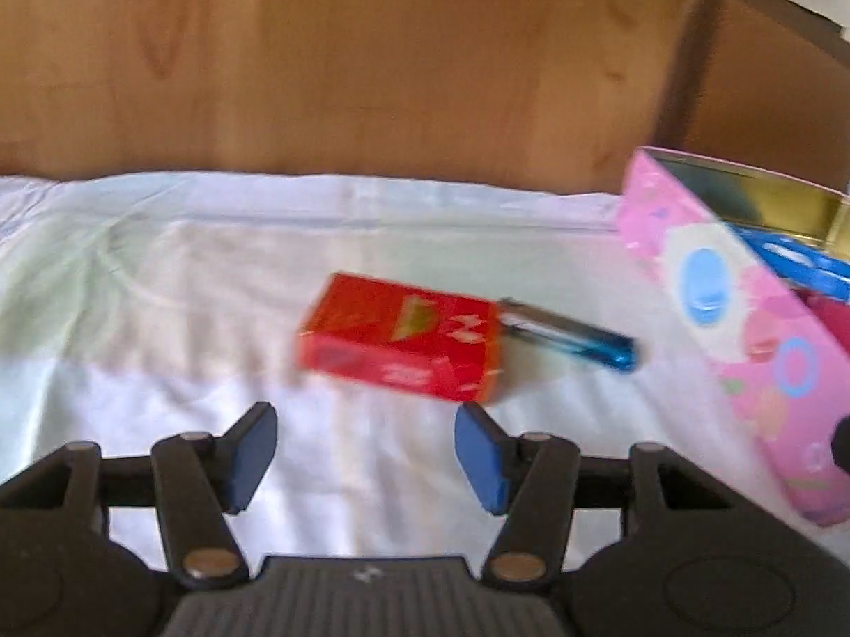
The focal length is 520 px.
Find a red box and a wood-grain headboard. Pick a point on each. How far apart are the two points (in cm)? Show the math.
Red box: pixel (377, 332), depth ≈ 23.0 cm
Wood-grain headboard: pixel (447, 12), depth ≈ 35.5 cm
Gap across the image ≈ 24.1 cm
Depth gap = 35.5 - 23.0 = 12.5 cm
Total distance = √(gap across the image² + depth gap²) = √(24.1² + 12.5²) = 27.1 cm
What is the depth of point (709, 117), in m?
0.396
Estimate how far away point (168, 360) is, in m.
0.231
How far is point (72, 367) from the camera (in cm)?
21.7
